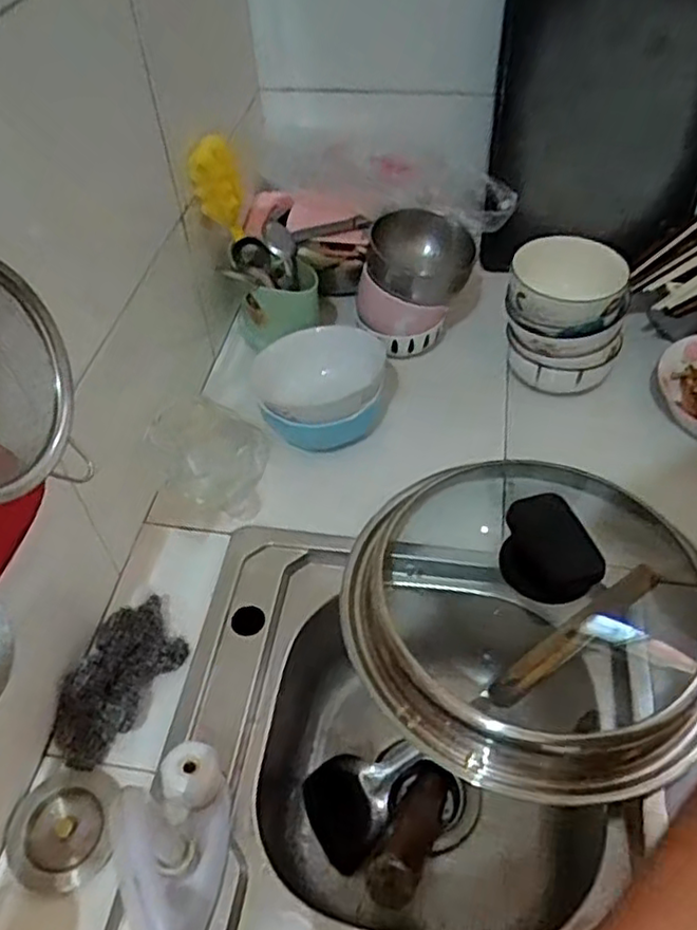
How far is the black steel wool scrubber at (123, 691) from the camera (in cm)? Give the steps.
Opposite edges: (163, 601), (54, 744)
True size ~ 15.6 cm
Apparent size = sqrt((163 - 54)**2 + (744 - 601)**2) = 180 px
Focal length ~ 710 px
Distance from the camera = focal length * true size / apparent size = 710 * 15.6 / 180 = 61.5 cm
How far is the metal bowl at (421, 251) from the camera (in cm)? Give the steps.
Opposite edges: (365, 258), (476, 257)
True size ~ 12.8 cm
Apparent size = sqrt((476 - 365)**2 + (258 - 257)**2) = 111 px
Distance from the camera = focal length * true size / apparent size = 710 * 12.8 / 111 = 81.9 cm
